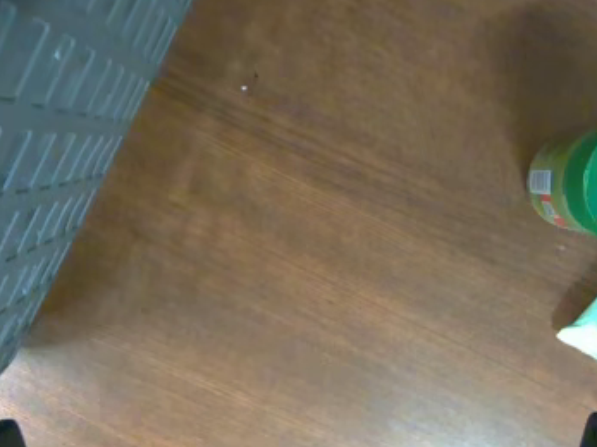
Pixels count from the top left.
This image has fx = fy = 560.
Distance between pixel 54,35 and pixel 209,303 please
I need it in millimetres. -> 241 mm.
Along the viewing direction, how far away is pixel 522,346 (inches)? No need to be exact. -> 16 in.
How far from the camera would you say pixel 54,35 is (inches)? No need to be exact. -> 7 in.
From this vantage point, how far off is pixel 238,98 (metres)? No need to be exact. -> 0.38 m.
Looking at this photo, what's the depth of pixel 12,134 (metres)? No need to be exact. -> 0.19 m.
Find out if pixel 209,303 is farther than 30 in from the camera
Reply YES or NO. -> NO.
